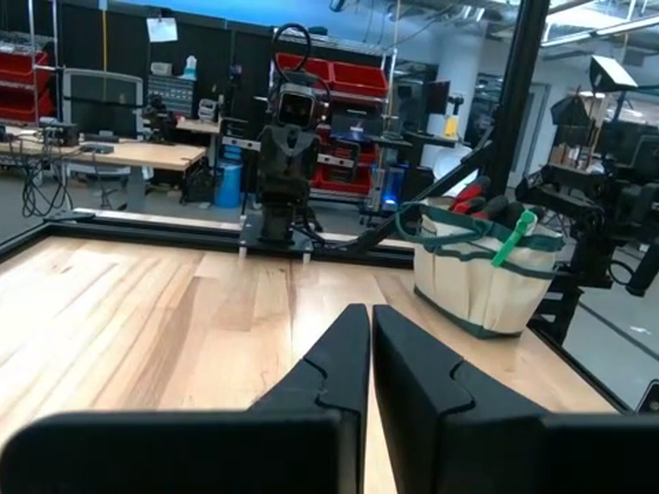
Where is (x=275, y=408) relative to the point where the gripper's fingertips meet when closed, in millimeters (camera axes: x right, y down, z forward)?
(-18, 2, -50)

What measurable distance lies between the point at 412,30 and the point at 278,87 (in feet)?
15.540

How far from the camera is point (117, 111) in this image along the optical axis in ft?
9.759

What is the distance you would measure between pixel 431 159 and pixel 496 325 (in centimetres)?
384.0

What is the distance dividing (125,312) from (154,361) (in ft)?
0.373

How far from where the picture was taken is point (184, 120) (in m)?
4.452

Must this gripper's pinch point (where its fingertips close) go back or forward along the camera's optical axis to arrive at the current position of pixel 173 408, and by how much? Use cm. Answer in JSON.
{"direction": "forward", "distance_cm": 25.6}

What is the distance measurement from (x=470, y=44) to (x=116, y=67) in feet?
12.311

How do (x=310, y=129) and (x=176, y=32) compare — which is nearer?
(x=310, y=129)

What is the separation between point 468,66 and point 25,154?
437.4cm

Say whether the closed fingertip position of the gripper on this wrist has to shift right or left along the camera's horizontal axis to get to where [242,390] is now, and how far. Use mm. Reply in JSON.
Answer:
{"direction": "left", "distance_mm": 90}

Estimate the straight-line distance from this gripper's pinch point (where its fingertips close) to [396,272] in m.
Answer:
0.676

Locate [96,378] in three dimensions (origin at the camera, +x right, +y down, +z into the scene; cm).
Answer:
(-20.6, 11.6, 39.0)

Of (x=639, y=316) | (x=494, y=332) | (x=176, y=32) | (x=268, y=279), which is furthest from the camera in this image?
(x=176, y=32)

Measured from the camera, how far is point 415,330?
0.088 m

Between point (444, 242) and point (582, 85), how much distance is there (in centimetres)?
562.2

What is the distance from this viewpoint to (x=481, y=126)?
484.8 centimetres

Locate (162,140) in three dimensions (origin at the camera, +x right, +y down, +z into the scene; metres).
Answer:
(-1.004, -0.640, 2.679)

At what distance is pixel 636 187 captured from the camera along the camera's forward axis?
74.6cm

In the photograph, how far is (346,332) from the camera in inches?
3.42

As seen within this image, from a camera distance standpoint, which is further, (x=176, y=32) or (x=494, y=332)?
(x=176, y=32)

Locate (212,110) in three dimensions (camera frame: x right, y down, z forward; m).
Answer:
(-1.214, -1.413, 4.608)

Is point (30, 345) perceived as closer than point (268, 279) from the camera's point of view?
Yes

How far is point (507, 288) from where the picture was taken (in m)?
0.540

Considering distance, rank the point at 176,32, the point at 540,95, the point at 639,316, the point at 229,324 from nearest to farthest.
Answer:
the point at 229,324 → the point at 639,316 → the point at 176,32 → the point at 540,95

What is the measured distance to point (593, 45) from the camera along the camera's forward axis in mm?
4975

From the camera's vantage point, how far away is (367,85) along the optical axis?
453.4 centimetres
